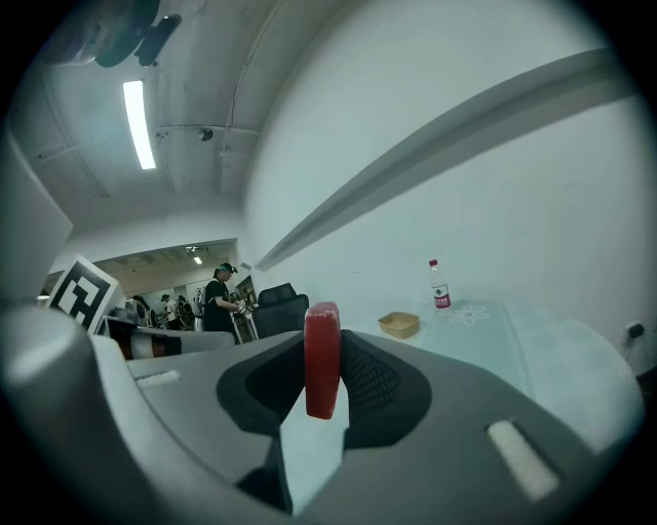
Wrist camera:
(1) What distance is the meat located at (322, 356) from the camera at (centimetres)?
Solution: 8.6 centimetres.
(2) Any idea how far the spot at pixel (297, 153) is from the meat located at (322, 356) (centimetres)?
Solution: 139.0 centimetres.
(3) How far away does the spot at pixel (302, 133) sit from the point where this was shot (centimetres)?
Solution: 100.4 centimetres.
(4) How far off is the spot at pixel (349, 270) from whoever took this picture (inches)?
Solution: 44.4 inches.
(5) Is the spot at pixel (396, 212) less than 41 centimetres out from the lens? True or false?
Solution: False.
